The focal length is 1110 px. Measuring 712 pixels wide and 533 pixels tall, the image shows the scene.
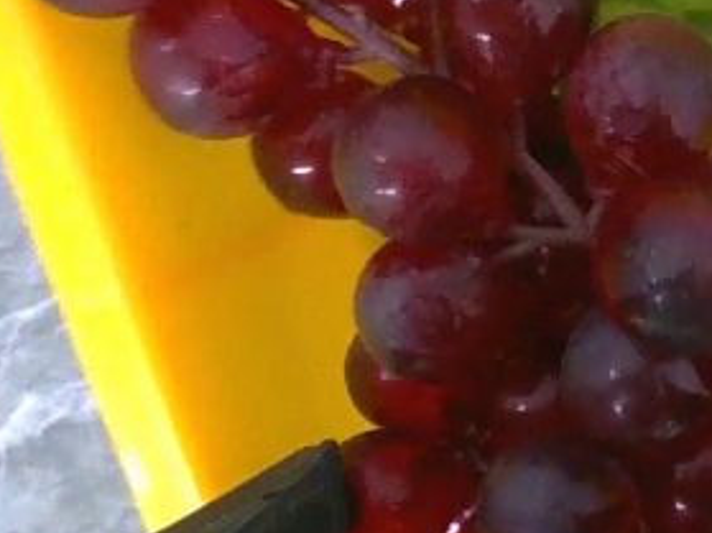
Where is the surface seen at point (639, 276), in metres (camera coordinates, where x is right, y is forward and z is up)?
(0.030, 0.114, -0.001)

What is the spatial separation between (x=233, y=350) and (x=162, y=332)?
13 millimetres

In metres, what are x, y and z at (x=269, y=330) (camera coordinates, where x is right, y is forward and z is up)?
(-0.011, 0.161, -0.009)

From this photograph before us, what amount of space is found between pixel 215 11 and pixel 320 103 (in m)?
0.02

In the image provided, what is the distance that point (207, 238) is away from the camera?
0.503 feet

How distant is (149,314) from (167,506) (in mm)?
25

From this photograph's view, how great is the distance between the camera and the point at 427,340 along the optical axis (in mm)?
135

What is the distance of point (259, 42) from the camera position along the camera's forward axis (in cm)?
13.9

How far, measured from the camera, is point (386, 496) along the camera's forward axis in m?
0.14

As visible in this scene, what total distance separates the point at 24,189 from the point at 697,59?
0.08 meters

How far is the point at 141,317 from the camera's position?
14.3cm

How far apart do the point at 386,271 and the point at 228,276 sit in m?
0.03

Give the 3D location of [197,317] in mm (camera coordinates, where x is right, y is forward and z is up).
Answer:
(-19, 150, -7)

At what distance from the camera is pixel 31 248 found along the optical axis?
226mm

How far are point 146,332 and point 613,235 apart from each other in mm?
59

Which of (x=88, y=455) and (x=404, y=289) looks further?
(x=88, y=455)

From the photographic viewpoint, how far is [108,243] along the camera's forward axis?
0.14 m

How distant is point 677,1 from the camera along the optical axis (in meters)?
0.14

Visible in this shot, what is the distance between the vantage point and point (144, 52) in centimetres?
14.1
